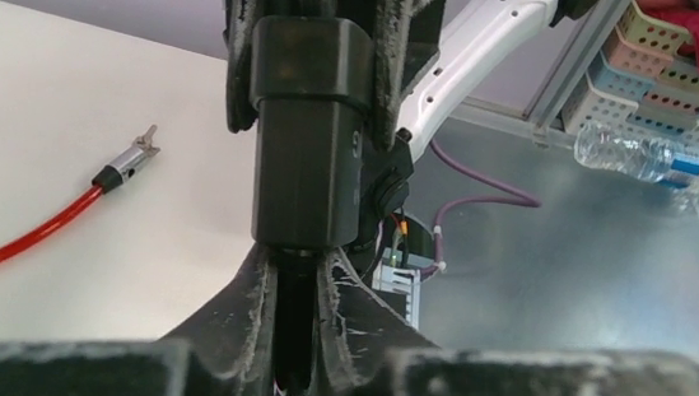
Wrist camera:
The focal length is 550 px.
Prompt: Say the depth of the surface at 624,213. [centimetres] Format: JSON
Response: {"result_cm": 71.8}

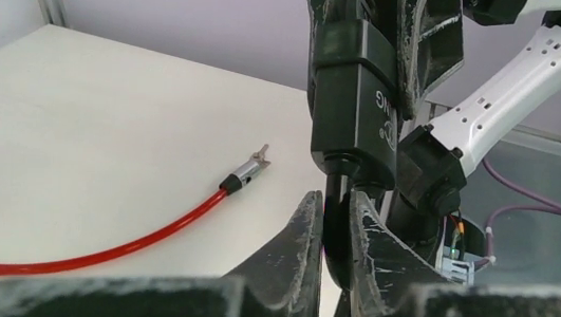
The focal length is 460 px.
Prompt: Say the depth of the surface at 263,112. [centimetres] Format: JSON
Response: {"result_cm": 75.9}

